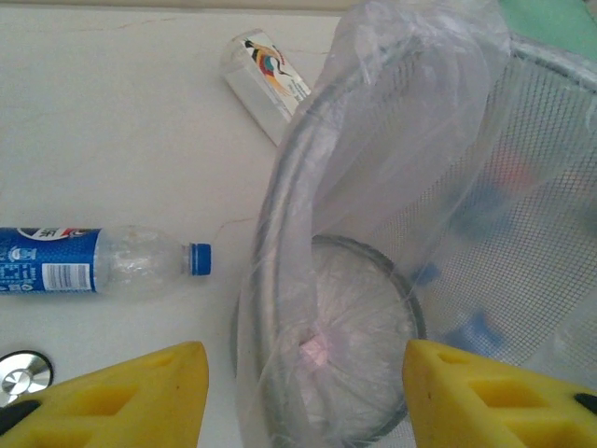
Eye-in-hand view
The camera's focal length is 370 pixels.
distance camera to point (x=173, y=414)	7 cm
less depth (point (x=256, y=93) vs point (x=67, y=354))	Point (x=67, y=354)
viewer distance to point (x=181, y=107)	43 cm
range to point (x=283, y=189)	12 cm
